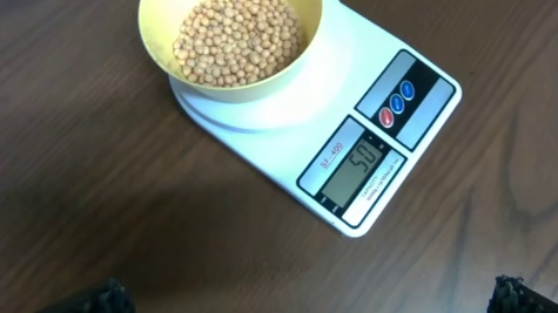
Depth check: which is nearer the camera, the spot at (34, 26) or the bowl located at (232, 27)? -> The bowl located at (232, 27).
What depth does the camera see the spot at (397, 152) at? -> 27.8 cm.
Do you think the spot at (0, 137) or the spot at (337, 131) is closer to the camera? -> The spot at (337, 131).
